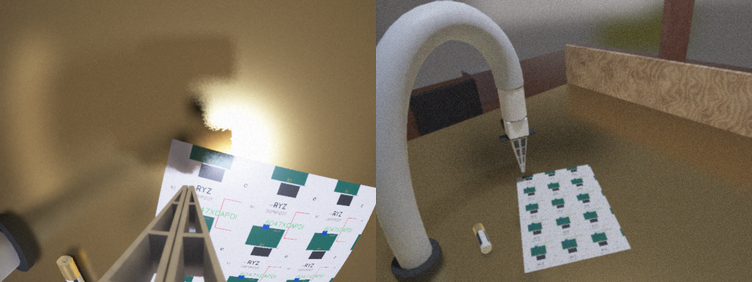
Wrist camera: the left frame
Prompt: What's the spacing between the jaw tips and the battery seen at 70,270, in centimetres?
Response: 18.3

